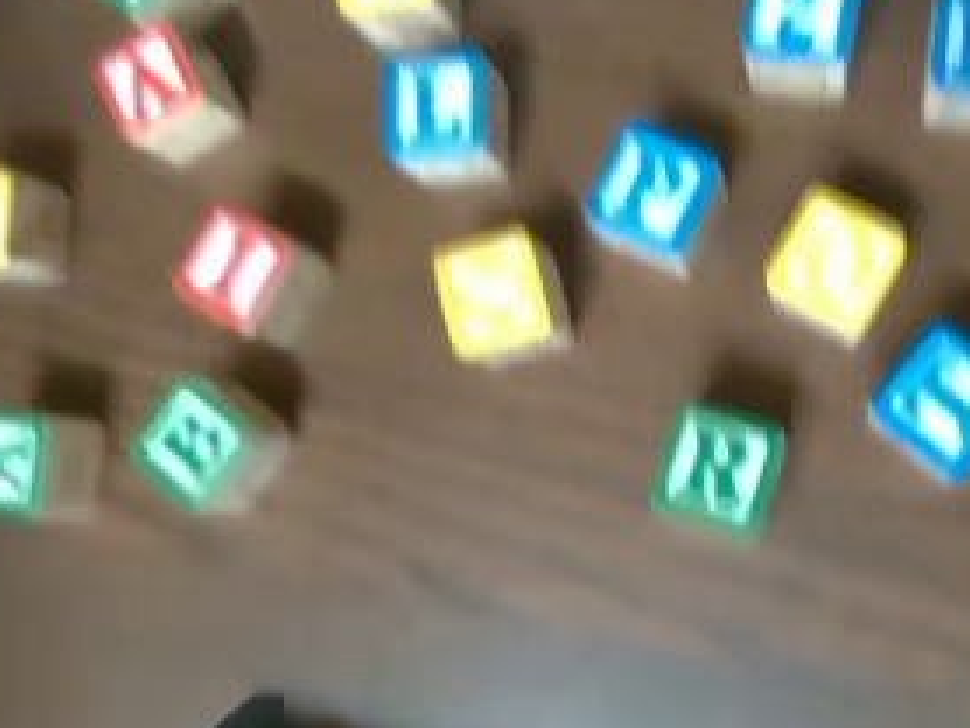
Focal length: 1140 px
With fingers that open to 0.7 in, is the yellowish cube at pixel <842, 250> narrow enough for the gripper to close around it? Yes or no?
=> No.
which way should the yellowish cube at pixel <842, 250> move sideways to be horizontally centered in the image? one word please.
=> Left.
